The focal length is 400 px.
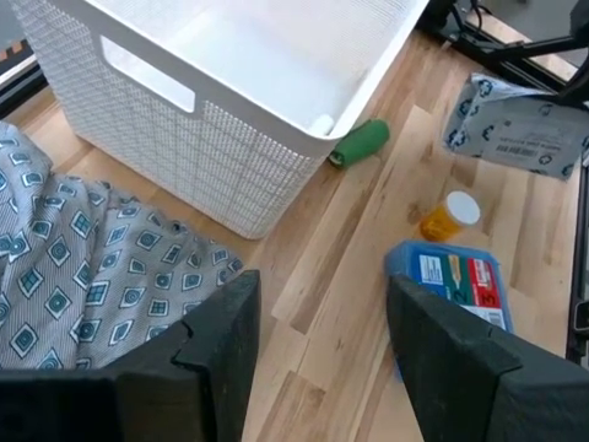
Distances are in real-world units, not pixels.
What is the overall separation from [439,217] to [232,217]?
0.833 ft

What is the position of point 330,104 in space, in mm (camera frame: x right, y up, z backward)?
(52, 165, -567)

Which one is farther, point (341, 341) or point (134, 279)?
point (341, 341)

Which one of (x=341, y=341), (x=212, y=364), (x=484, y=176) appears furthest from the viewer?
(x=484, y=176)

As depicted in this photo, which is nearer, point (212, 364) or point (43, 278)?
point (212, 364)

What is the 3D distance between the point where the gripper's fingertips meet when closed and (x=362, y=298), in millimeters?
364

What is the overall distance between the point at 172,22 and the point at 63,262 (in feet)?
1.227

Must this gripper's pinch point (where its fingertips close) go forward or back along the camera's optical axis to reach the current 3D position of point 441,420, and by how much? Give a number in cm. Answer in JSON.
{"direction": "back", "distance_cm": 3.3}

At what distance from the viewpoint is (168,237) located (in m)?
0.369

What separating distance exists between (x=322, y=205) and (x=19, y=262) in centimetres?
32.4

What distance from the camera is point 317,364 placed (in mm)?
411

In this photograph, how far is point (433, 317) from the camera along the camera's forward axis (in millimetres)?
79

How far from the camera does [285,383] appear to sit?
0.393 m

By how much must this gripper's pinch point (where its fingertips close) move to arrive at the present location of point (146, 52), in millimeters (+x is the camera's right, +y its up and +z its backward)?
(-110, 134, -158)

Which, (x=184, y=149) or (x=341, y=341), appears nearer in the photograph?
(x=184, y=149)

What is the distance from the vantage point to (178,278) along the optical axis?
358 mm

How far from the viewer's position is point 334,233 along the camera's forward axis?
0.489m

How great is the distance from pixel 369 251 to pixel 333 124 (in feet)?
0.590

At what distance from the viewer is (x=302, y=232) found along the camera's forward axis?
47.7 centimetres

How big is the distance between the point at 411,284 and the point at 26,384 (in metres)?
0.083

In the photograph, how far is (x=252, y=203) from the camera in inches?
14.66

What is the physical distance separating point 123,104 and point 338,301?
0.966 ft

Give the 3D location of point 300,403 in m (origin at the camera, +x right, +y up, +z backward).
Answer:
(0.005, -0.180, -0.389)

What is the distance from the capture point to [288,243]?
0.465m

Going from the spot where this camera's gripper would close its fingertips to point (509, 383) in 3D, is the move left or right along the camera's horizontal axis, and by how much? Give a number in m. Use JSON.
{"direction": "right", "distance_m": 0.021}

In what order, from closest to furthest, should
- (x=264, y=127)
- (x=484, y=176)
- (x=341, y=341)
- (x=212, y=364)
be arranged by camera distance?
(x=212, y=364) < (x=264, y=127) < (x=341, y=341) < (x=484, y=176)

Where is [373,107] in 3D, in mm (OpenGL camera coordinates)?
(122, 175, -612)
